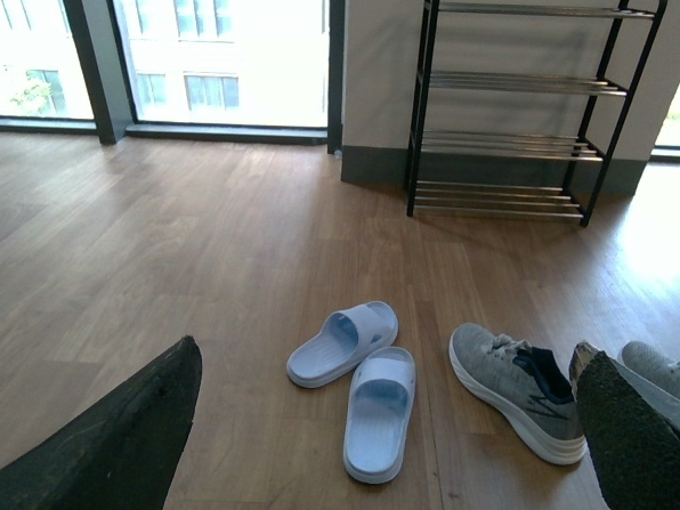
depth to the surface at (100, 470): 6.6 centimeters
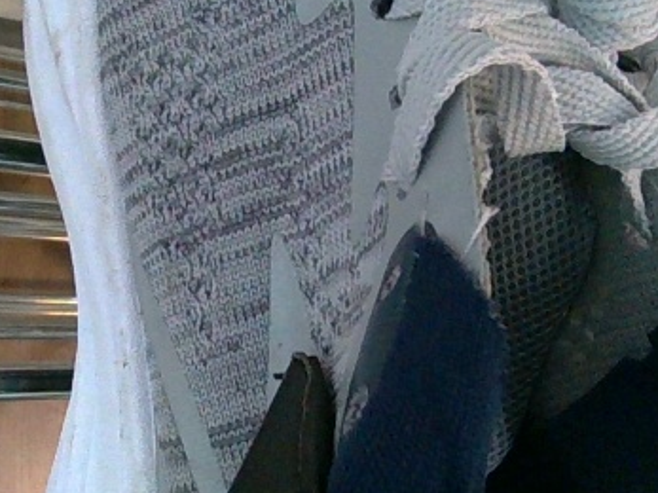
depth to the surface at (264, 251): 10.4 centimeters
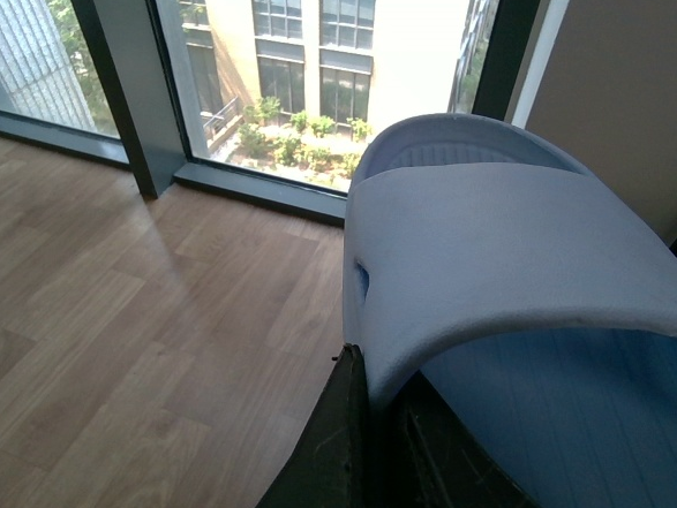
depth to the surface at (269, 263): 110.0 centimeters
